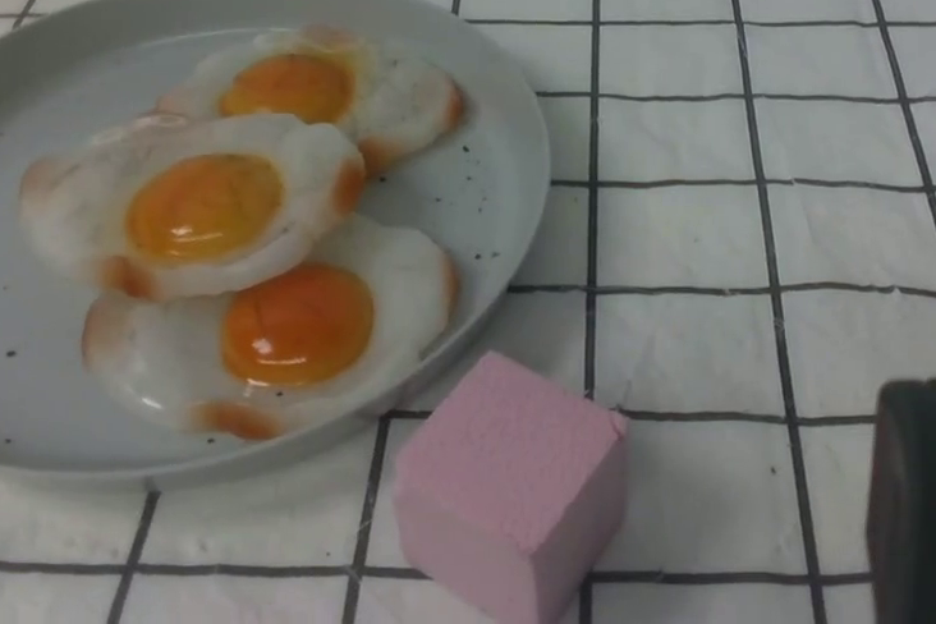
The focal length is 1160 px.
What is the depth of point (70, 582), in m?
0.24
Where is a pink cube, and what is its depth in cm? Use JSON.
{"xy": [512, 463], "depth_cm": 22.2}
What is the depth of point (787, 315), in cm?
29.2
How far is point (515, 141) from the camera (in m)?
0.34
